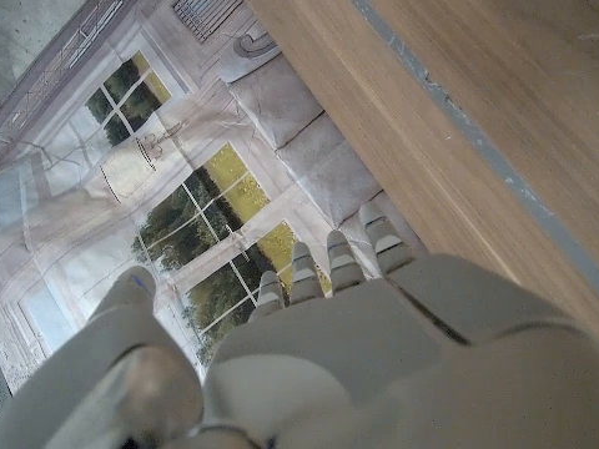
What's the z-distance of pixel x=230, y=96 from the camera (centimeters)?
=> It's roughly 59.5 centimeters from the lens.
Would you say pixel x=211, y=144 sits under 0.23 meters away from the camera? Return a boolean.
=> False
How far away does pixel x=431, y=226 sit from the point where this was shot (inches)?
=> Approximately 17.1 inches.
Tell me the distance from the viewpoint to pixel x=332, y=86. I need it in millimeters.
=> Maybe 454 millimeters.
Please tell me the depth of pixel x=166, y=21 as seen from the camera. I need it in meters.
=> Close to 0.634 meters.
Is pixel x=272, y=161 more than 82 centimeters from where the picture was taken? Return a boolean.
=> False
